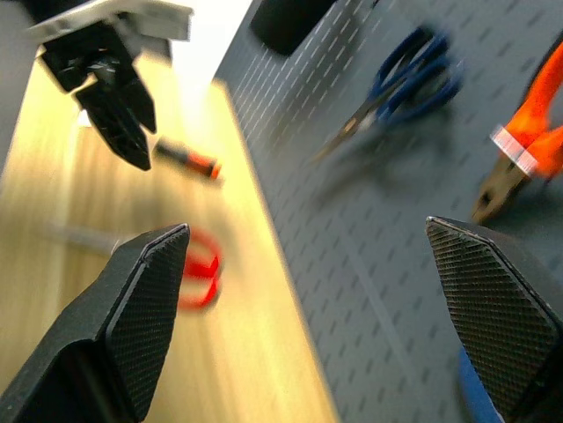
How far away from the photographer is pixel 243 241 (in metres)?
0.423

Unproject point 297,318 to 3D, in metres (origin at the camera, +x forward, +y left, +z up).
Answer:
(0.387, -0.022, -0.121)

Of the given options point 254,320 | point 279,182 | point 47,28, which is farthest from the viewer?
point 279,182

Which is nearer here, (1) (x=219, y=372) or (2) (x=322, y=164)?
(1) (x=219, y=372)

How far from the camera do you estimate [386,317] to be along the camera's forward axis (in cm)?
30.3

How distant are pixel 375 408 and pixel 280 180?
28.6cm

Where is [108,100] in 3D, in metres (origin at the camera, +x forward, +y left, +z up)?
(0.267, 0.131, 0.085)

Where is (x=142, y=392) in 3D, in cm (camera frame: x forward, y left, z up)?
(6.9, 2.7, -3.7)

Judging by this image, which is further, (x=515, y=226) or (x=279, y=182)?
(x=279, y=182)

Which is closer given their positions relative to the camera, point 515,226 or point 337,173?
point 515,226

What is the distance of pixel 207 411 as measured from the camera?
10.56 inches

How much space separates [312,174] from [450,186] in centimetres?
17.5

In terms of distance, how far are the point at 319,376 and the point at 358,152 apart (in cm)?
23.3

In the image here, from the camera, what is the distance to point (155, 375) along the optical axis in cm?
7.5

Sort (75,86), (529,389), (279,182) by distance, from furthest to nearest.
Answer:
(279,182), (75,86), (529,389)

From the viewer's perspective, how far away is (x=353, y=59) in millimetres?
389

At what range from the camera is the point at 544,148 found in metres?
0.196

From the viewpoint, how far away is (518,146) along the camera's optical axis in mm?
210

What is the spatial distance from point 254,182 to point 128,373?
464mm

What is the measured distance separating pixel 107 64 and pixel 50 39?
0.121 ft

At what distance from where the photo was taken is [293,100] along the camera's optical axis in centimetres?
47.8

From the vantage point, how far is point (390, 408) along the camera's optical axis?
28.6 centimetres

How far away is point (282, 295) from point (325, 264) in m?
0.065
